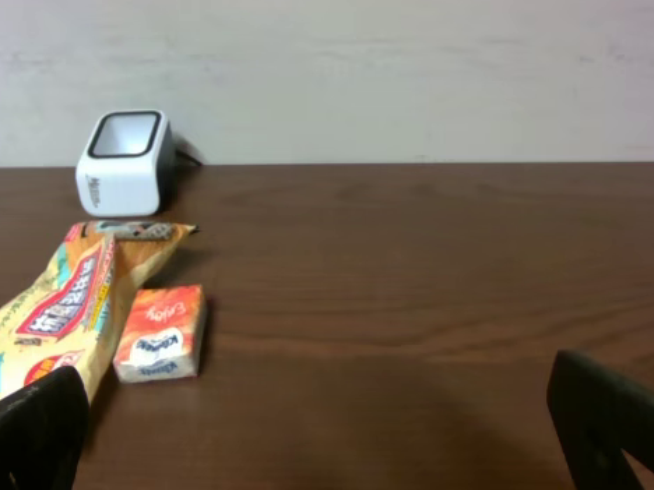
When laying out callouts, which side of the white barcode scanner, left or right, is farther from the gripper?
left
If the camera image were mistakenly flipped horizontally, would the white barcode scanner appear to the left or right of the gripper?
right
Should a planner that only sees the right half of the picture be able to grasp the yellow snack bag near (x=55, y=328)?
no
